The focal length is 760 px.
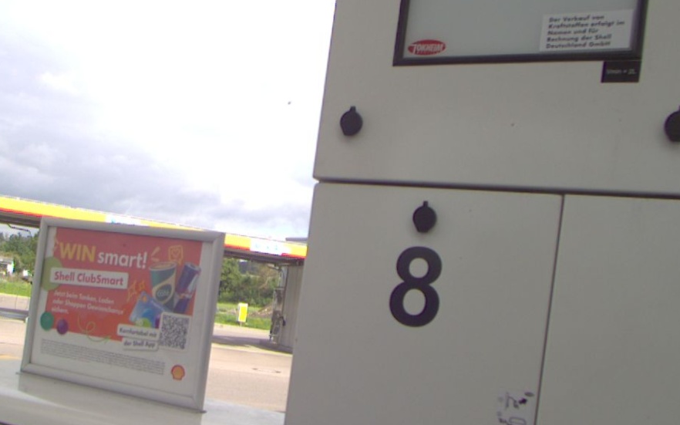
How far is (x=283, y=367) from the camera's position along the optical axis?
21753 millimetres

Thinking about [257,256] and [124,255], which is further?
[257,256]

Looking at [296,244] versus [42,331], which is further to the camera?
[296,244]

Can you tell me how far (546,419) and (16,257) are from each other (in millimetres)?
18785

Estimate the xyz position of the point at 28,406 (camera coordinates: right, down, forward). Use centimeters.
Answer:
(-361, 216, 829)

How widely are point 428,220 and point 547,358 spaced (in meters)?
7.92

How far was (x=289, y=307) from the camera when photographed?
96.3ft

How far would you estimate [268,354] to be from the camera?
25017 mm

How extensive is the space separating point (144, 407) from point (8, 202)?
564 inches

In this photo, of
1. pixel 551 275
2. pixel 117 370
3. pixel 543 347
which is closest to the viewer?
pixel 117 370

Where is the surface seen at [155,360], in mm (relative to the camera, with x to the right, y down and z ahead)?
(-4445, 3423, 17748)

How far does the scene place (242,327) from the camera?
143ft

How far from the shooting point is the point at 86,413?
28.0 ft

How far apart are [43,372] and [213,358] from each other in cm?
895

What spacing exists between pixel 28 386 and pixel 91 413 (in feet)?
10.6

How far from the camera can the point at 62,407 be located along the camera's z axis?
27.7 feet

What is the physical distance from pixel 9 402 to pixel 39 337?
11.7m

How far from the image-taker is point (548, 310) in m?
28.7

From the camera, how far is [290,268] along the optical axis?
3006 centimetres

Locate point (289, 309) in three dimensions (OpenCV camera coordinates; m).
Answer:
(-1.97, 3.63, 29.36)

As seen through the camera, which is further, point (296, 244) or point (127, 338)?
point (296, 244)

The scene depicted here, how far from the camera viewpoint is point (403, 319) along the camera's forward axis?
2679 centimetres

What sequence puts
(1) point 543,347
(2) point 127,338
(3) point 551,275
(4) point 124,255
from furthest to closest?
1. (1) point 543,347
2. (3) point 551,275
3. (2) point 127,338
4. (4) point 124,255
